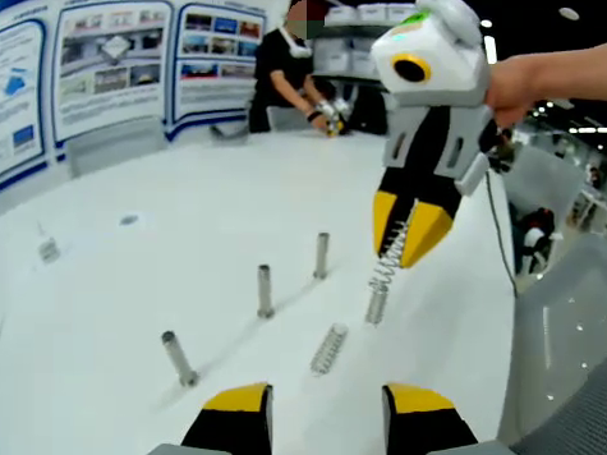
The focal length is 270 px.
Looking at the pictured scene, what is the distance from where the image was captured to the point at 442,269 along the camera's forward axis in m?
0.35

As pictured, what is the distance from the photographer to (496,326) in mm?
249

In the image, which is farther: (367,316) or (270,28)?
(270,28)

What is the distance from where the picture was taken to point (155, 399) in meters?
0.16

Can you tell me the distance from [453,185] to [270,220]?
33.1 centimetres

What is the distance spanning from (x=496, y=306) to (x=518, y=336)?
2.19 inches

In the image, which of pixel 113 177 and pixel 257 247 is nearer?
pixel 257 247

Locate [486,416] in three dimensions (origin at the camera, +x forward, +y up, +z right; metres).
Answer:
(0.151, -0.159, 0.157)

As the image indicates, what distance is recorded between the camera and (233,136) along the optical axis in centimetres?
99.4

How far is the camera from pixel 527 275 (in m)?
0.79

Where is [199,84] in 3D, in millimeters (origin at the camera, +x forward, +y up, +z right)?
(2020, 1264, -912)

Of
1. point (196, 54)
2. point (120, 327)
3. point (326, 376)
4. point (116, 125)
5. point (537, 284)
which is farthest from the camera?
point (196, 54)

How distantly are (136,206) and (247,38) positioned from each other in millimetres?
2460

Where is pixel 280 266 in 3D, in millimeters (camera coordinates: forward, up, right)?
(337, -48, -29)

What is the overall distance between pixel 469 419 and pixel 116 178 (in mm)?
922

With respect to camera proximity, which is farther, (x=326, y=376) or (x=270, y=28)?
(x=270, y=28)

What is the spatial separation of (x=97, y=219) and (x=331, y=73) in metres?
2.37

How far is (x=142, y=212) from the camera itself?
0.46 m

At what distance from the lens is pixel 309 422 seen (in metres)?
0.16

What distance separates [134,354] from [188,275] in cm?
12.6

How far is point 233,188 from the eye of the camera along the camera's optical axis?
581 mm

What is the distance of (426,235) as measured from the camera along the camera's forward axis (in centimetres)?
16.2

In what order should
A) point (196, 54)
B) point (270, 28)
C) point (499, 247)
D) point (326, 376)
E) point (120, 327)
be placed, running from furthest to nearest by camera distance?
point (270, 28)
point (196, 54)
point (499, 247)
point (120, 327)
point (326, 376)
